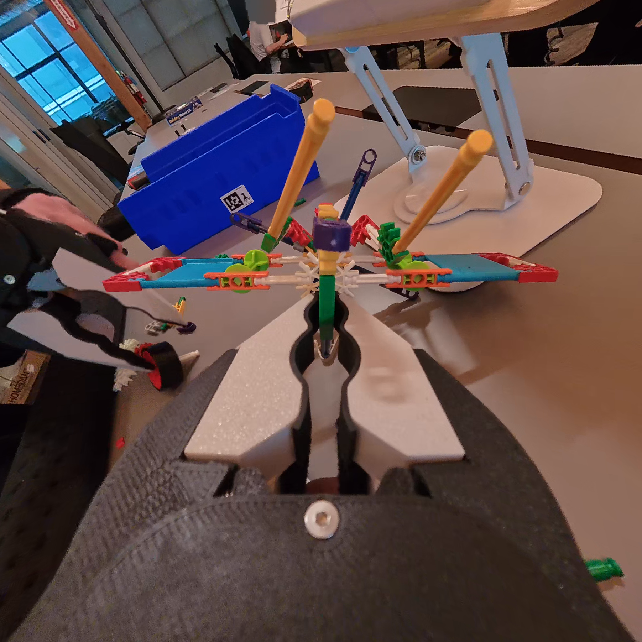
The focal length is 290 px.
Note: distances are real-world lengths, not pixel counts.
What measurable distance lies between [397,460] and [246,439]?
35mm

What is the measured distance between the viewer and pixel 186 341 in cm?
32.0

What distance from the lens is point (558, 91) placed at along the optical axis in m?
0.344

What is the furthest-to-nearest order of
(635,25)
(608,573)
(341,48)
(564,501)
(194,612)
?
(635,25) > (341,48) > (564,501) > (608,573) > (194,612)

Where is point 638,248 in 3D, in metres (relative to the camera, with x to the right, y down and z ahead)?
(0.215, -0.049, 0.191)

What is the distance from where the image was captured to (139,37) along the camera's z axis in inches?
196.14

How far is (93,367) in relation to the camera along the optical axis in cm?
31.8

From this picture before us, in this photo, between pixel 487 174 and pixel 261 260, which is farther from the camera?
pixel 487 174

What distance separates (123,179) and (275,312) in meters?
2.281

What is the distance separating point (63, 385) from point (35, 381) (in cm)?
224.2

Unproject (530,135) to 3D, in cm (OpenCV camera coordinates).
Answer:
(23.1, -20.5, 31.3)

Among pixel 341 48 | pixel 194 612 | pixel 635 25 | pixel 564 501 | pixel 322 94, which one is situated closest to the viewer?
pixel 194 612

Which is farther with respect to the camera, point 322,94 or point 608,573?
point 322,94

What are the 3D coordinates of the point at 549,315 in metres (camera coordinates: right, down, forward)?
(0.151, -0.003, 0.187)

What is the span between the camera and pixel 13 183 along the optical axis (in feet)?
11.488

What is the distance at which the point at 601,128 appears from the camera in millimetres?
276

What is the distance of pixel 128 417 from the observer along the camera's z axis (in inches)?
11.03

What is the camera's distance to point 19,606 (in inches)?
7.13

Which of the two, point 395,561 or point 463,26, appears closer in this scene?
point 395,561

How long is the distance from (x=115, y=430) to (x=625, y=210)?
1.535 feet

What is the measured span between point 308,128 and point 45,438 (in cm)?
35.8

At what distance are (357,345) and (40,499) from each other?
0.297 m

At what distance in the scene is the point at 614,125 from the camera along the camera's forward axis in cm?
27.2
